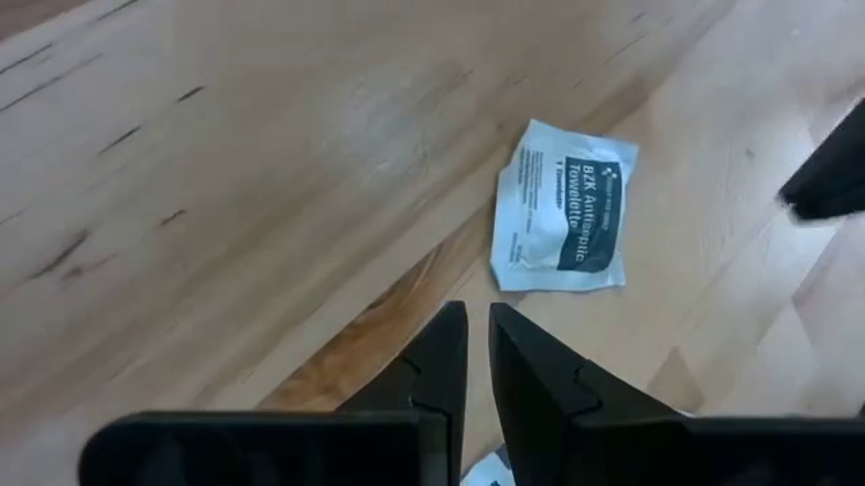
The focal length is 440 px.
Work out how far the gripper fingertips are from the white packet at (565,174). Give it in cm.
5.9 cm
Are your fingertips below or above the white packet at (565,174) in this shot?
below
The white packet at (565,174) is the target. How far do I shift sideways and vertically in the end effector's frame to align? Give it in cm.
right 3.1 cm / up 3.0 cm
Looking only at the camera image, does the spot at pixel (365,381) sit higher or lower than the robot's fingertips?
lower
